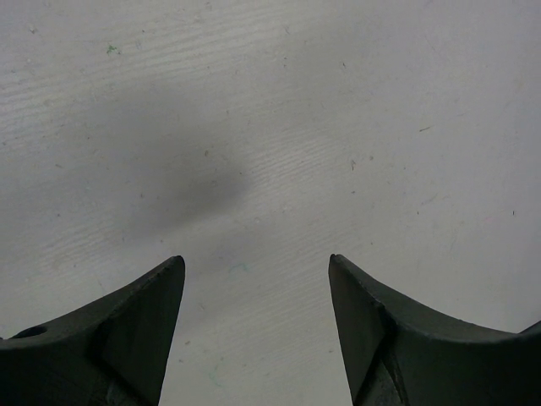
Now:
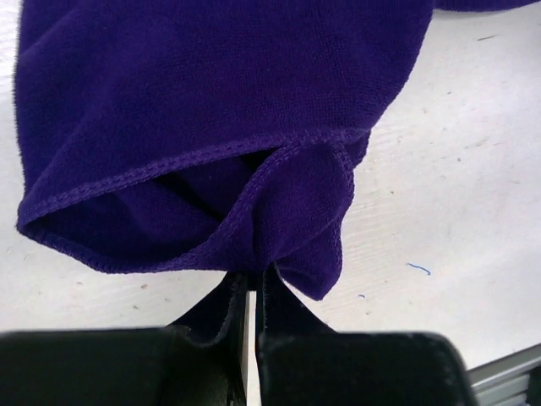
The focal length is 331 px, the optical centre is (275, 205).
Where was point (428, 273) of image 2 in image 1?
hidden
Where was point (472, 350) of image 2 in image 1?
hidden
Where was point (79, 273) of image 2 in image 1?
hidden
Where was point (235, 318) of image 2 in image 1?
on the gripper
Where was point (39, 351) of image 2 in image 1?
on the gripper
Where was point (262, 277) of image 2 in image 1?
on the gripper
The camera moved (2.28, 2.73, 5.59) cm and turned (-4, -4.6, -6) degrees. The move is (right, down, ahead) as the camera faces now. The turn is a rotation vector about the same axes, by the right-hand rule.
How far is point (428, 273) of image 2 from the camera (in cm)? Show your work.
In image 1: hidden, so can't triangulate
Estimated depth: about 22.9 cm
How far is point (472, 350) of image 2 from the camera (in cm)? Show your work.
In image 1: hidden, so can't triangulate
Estimated depth: about 27.8 cm
